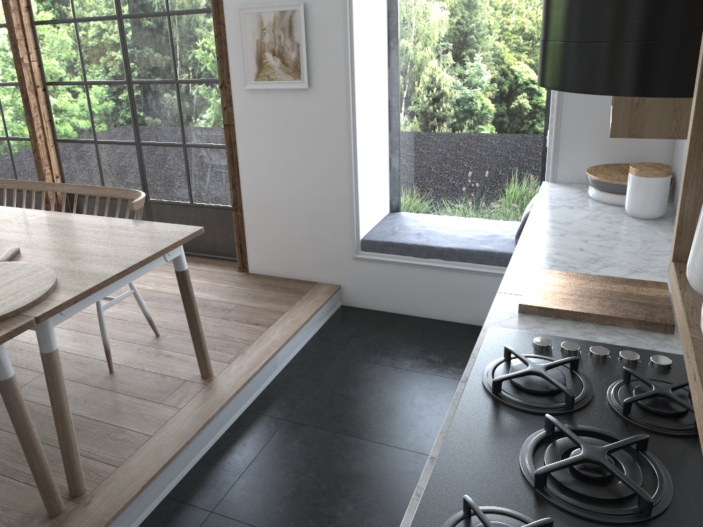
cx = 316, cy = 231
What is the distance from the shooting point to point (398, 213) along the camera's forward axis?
13.6ft

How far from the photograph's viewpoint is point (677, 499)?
1076 millimetres

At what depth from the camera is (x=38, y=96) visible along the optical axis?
15.0ft

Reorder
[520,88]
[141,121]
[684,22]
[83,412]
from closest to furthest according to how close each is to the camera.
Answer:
1. [684,22]
2. [83,412]
3. [520,88]
4. [141,121]

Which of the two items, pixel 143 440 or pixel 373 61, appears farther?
pixel 373 61

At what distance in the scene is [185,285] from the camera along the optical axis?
275cm

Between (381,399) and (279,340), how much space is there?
0.64m

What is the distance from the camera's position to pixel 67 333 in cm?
346

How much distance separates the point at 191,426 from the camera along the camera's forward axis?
258 cm

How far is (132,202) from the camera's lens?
299cm

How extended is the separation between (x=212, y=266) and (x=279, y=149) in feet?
3.50

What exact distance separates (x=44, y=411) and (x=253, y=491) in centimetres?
107

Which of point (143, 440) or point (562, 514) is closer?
point (562, 514)

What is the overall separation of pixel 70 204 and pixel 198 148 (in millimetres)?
1411

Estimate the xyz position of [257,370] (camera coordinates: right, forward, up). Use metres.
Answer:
(-0.29, 2.97, -0.68)

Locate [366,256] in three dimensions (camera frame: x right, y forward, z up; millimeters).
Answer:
(310, 3726, -155)

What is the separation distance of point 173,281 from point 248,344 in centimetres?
109

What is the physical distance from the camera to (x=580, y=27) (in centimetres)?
84

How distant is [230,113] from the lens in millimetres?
3813

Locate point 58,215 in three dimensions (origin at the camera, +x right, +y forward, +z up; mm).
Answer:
(-1300, 3050, 80)

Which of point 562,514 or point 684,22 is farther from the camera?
point 562,514

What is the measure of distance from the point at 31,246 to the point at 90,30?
2227mm

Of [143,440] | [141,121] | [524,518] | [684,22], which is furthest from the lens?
[141,121]
